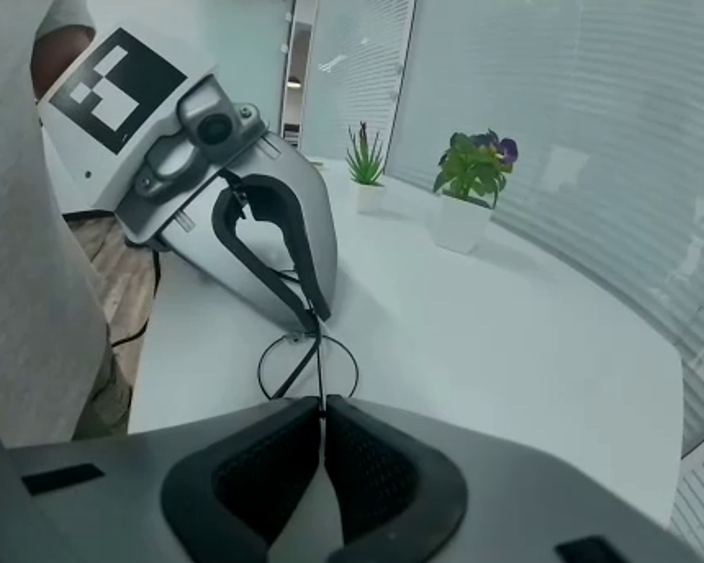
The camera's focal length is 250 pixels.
- If I drew a straight line from the point at x=177, y=369 to the point at x=316, y=272, how long would it be (inches)?
- 3.7 in
- Find the depth of the point at x=231, y=123. (Unit: inches)
- 4.0 in
- Camera distance of the point at x=161, y=357 (inches)?
- 4.4 in
- From the viewpoint of this shot, is the point at x=316, y=272 under 7 in away? (yes/no)
- Yes
- What distance separates the point at x=306, y=243 from the camera (inches)?
- 5.4 in
- How much distance separates the camera from the point at x=262, y=148 (inches)?
- 5.0 in
- From this vantage point, how far off is the point at x=270, y=385 (inches)?
- 4.7 in
- How far apart are the point at x=161, y=357 and the point at x=262, y=148 in real space, point to point (inches)?
- 5.3 in
